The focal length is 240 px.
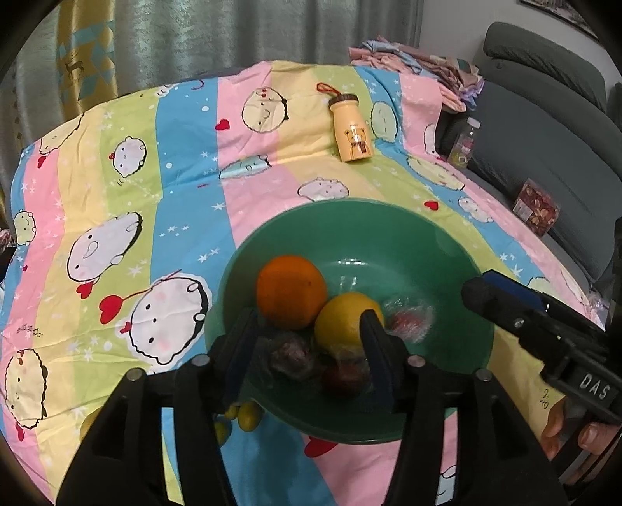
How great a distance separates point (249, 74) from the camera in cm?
35.3

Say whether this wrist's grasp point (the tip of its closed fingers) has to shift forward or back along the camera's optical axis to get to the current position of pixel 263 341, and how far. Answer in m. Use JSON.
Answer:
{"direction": "forward", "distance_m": 0.056}

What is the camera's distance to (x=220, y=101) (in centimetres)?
36.3

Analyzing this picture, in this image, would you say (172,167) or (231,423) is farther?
(172,167)

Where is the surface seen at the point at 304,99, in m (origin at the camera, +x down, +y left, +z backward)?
(-0.316, 0.016, -0.415)

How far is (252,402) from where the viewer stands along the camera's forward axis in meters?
0.155

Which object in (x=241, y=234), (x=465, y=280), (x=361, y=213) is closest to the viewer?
(x=465, y=280)

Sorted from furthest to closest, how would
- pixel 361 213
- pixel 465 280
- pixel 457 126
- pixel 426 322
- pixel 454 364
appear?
1. pixel 457 126
2. pixel 361 213
3. pixel 426 322
4. pixel 465 280
5. pixel 454 364

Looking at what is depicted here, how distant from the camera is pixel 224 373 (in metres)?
0.069

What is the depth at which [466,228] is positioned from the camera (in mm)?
334

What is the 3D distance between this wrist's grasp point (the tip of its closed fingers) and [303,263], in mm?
78

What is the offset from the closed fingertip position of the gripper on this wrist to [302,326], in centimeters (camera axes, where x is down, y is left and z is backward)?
(2.5, 0.7, -6.2)

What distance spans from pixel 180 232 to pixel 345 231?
0.745ft

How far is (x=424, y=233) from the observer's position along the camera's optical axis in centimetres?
21.3

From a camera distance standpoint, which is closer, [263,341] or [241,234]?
[263,341]

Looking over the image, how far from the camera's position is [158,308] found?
21.6 centimetres

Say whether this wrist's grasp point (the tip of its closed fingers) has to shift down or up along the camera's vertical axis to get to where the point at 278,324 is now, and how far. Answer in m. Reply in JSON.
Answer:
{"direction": "down", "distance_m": 0.024}

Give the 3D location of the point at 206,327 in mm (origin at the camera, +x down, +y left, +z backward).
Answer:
(49, 71, -145)

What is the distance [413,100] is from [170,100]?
1.872 feet

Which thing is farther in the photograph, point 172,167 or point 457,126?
point 457,126

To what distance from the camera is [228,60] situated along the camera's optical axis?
58.4cm

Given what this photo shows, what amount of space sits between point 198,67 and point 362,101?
59.1cm

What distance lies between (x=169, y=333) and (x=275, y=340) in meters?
0.113

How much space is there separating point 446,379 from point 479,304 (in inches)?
2.22

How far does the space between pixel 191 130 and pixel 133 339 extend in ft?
1.185

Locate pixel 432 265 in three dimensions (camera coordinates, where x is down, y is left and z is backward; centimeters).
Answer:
(1.1, -12.0, -21.6)

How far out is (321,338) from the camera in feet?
0.582
